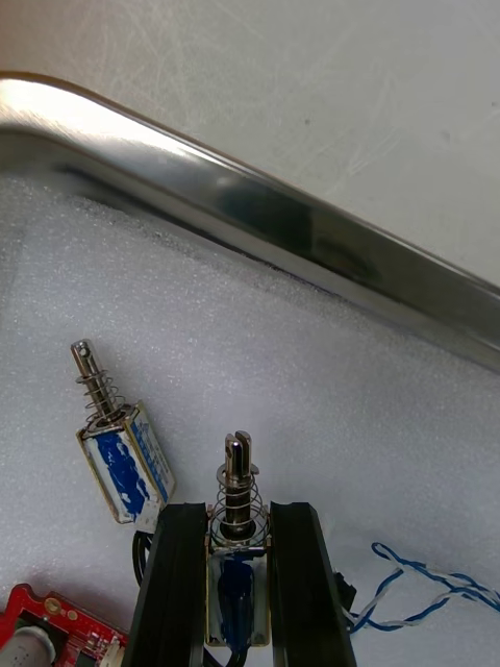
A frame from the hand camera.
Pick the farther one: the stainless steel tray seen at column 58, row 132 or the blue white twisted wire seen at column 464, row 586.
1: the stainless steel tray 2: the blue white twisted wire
2
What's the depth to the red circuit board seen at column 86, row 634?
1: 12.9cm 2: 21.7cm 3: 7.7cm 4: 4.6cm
1
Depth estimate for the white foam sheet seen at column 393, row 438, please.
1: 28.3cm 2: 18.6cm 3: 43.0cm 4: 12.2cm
4
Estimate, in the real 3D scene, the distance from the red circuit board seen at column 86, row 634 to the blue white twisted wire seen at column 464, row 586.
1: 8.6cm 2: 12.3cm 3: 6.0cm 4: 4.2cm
2
